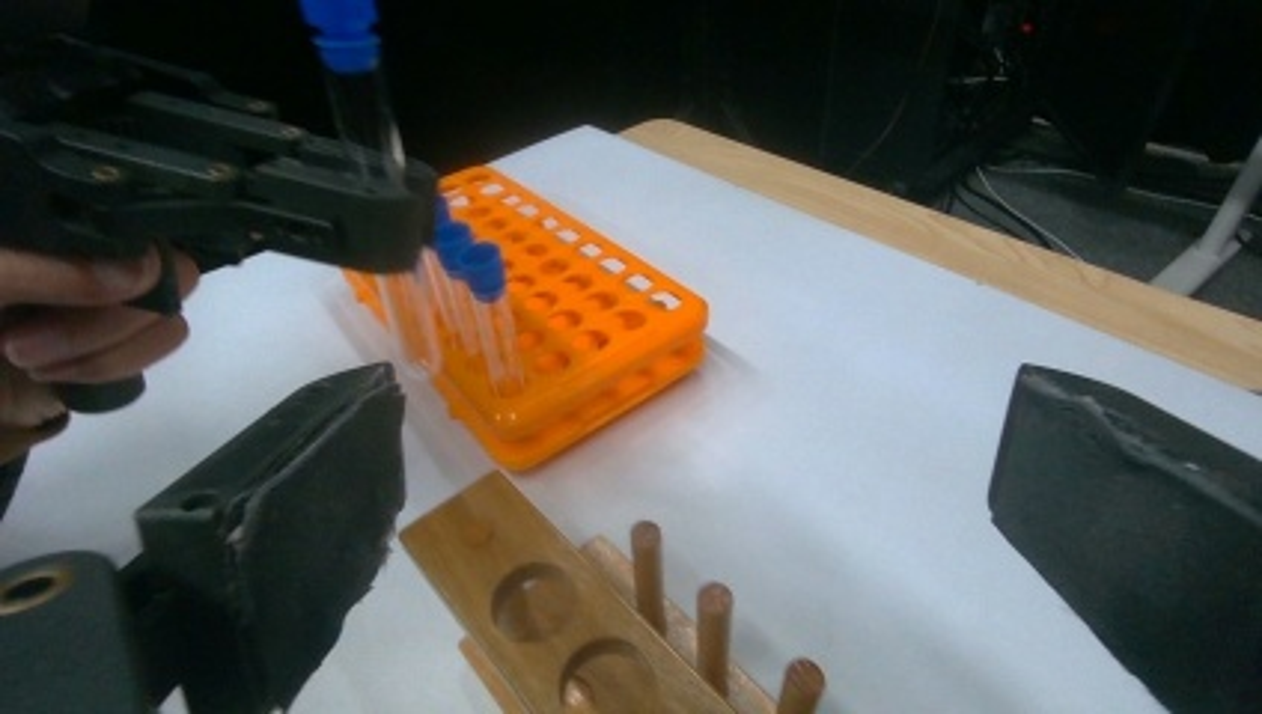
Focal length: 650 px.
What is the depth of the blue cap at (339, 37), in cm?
14.1
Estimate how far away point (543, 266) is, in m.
0.36
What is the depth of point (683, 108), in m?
1.65
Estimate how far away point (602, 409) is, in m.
0.31
